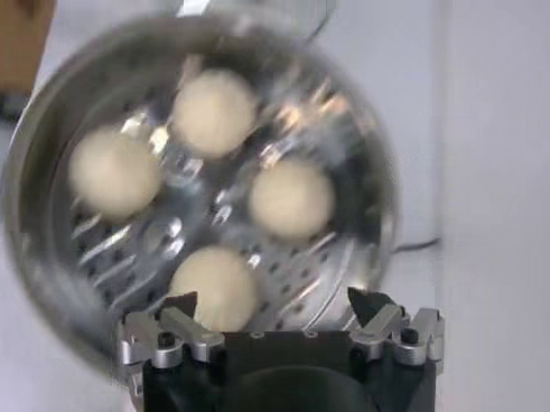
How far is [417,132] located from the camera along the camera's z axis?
591mm

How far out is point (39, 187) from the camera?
0.945ft

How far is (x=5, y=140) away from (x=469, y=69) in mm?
1063

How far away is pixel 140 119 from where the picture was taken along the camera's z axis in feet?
1.141

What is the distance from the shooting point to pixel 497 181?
60.1cm

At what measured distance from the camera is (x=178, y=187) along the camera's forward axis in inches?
13.43

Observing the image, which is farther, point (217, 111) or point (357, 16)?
point (357, 16)

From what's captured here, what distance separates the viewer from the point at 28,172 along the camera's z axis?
26.5 cm

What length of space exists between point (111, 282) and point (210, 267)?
0.090m

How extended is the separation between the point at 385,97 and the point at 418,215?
191 millimetres

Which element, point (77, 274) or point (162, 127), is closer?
point (77, 274)

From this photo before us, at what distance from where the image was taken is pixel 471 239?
56.9 centimetres

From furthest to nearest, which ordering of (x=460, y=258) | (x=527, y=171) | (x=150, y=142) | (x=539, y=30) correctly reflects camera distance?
(x=539, y=30)
(x=527, y=171)
(x=460, y=258)
(x=150, y=142)

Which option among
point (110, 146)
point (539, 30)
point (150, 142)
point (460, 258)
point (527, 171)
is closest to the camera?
point (110, 146)

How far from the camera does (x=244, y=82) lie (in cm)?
36.1

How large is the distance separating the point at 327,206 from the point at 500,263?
0.389 m

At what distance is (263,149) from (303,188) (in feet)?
0.224

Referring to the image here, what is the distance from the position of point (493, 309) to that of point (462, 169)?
0.214 meters

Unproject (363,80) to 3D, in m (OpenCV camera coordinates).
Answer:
(0.138, -0.198, 0.588)

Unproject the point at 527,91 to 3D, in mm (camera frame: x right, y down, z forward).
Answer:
(436, -199, 657)

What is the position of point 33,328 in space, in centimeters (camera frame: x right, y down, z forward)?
(-28.6, 14.5, 41.7)

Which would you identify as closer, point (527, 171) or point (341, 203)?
point (341, 203)

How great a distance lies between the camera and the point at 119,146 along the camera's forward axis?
298mm
